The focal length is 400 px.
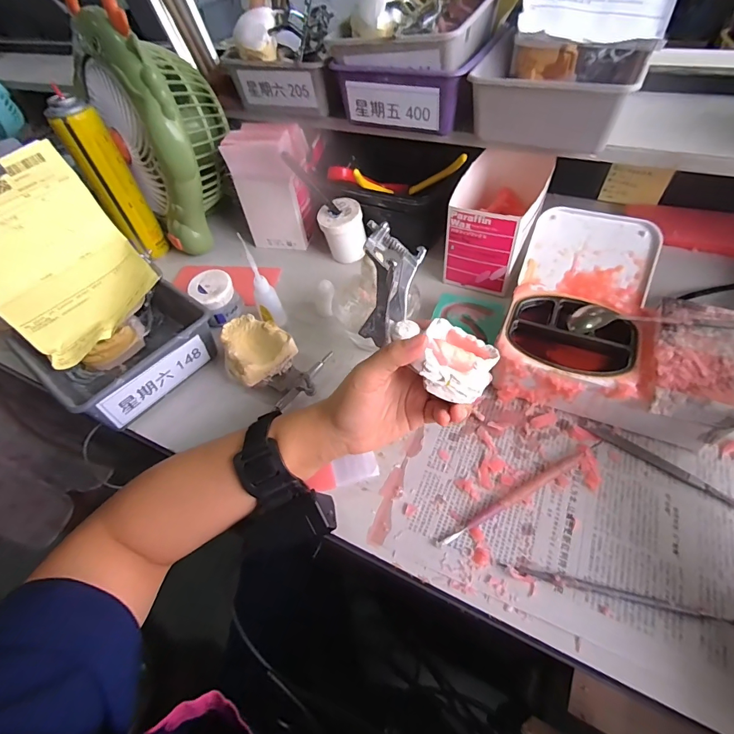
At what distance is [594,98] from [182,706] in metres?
0.61

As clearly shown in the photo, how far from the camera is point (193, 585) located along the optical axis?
2.749 feet

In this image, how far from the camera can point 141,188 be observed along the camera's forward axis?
0.56m

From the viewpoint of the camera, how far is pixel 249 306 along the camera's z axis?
50.2cm

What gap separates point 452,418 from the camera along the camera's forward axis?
29.4cm

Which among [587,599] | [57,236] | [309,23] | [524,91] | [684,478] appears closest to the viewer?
[587,599]

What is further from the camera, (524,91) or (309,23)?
(309,23)

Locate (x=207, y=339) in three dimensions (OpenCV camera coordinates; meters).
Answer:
(-0.180, -0.031, 0.452)

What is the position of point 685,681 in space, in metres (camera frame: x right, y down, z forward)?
(0.208, 0.205, 0.260)

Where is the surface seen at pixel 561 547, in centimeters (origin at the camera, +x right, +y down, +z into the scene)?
(15.3, 14.2, 31.3)

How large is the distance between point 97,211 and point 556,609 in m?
0.59

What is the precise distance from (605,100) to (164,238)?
573mm

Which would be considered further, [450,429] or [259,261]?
[259,261]

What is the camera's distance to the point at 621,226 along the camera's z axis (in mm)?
433

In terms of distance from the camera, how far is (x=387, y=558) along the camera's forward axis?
32.0 cm

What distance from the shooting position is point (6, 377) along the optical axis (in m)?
0.73

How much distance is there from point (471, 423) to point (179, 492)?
0.869 ft

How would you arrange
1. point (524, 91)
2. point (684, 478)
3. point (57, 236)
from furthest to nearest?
point (57, 236)
point (524, 91)
point (684, 478)

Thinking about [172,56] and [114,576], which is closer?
[114,576]

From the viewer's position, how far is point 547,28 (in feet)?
1.31

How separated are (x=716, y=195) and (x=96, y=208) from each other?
784mm

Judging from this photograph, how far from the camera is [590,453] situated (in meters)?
0.35

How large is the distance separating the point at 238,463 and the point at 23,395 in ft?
2.45
